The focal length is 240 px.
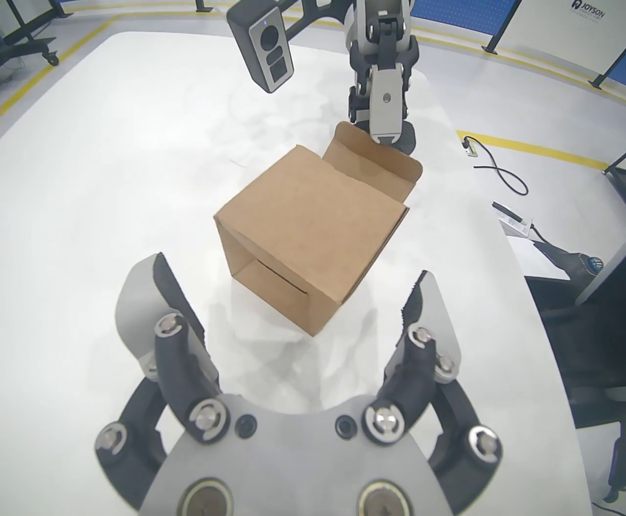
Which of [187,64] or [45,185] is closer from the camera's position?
[45,185]

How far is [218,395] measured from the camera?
6.5 cm

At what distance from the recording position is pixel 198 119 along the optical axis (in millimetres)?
284

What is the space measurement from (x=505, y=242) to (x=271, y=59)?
0.987ft

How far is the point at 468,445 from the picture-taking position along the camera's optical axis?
6.1 centimetres

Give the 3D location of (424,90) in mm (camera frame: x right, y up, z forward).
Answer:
(221, 304, 395)

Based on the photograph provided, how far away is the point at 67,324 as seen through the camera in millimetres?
159

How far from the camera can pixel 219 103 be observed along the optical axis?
1.004 feet

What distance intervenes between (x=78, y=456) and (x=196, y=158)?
26.6 centimetres

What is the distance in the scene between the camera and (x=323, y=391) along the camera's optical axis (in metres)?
0.160

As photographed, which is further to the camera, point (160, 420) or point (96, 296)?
point (96, 296)

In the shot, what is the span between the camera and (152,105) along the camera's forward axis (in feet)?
0.951

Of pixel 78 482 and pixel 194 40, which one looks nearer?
pixel 78 482

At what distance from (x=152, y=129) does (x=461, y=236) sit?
0.371 metres

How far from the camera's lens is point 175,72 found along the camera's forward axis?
0.333 m

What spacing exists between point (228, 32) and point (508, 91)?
2402mm

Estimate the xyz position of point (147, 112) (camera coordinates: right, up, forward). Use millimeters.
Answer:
(-191, 189, 282)

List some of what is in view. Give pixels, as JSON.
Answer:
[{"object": "carton", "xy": [313, 220]}]
